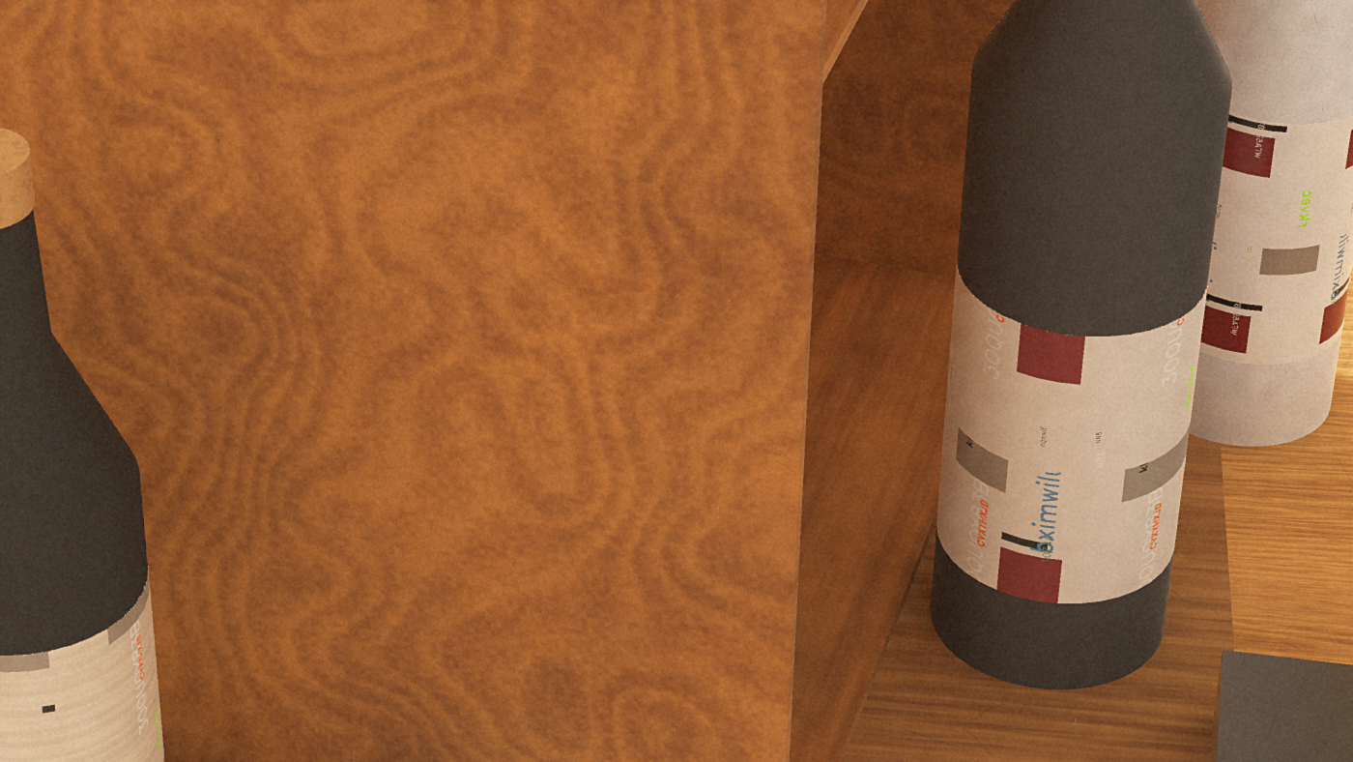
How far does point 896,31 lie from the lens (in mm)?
1414

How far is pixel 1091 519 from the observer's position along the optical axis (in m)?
1.21

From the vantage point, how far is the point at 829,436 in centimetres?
136.9

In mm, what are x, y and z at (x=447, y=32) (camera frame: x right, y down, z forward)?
(-66, -101, 985)

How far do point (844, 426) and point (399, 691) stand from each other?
304mm

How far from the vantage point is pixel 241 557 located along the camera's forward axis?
3.670 ft

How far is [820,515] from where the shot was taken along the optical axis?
4.346 ft

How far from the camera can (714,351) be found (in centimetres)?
101.9

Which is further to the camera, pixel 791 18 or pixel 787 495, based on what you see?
pixel 787 495

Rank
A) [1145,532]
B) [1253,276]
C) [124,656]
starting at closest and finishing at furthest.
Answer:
1. [124,656]
2. [1145,532]
3. [1253,276]

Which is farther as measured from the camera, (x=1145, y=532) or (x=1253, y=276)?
(x=1253, y=276)

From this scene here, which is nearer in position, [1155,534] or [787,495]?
[787,495]

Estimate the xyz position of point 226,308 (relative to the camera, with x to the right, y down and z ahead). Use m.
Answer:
(-0.141, -0.023, 1.064)

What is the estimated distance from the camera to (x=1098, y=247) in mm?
1141

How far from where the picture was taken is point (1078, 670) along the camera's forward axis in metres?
1.24

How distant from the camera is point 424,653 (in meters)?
1.12

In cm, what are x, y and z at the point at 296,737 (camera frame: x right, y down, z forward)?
(-12.9, 12.1, 115.6)

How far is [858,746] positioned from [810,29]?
1.163ft

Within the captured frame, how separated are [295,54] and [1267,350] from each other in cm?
49.9

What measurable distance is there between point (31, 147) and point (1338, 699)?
1.611 ft

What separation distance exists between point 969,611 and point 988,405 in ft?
0.30

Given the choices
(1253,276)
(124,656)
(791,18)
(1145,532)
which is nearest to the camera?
(791,18)

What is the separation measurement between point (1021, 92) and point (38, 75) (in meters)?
0.32
